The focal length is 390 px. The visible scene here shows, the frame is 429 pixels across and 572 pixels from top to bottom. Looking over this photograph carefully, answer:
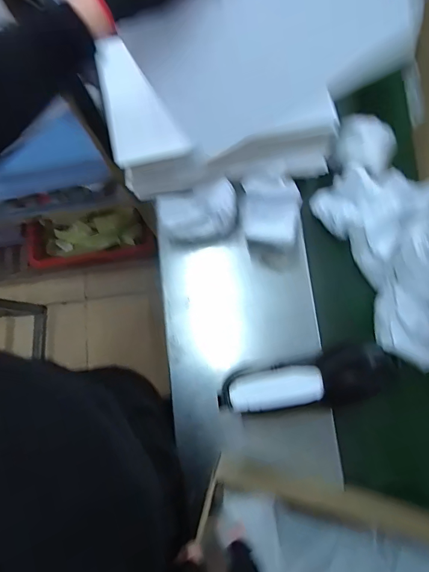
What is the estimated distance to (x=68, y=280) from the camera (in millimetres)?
1378

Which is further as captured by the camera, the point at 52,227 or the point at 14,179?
the point at 52,227

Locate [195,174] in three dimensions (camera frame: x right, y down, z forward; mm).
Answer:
(-28, -168, 581)

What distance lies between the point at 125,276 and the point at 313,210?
2.926 ft

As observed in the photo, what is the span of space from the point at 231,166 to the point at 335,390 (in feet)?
1.164

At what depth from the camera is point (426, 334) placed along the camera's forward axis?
0.500m

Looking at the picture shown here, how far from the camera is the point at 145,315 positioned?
1397mm

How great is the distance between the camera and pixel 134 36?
0.404 metres

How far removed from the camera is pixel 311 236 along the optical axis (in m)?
0.670

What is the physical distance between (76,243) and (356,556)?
1.070m

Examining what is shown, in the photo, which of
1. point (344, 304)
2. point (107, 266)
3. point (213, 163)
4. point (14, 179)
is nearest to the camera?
point (213, 163)

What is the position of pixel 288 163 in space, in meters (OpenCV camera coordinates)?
(0.113, -0.187, 0.580)

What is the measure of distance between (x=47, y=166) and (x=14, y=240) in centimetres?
54.6

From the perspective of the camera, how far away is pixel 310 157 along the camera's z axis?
57.1 cm

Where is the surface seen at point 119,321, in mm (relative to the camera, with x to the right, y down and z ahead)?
(-331, 121, 1401)

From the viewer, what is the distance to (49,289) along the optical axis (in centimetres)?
138.3

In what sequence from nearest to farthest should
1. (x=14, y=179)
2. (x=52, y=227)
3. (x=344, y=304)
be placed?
1. (x=344, y=304)
2. (x=14, y=179)
3. (x=52, y=227)

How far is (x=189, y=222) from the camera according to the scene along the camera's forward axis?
568 millimetres

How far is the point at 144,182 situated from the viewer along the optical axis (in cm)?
60.7

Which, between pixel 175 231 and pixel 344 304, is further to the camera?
pixel 344 304

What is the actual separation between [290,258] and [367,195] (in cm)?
15.0

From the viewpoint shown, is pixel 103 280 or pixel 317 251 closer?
pixel 317 251

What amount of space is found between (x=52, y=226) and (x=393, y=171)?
954 millimetres
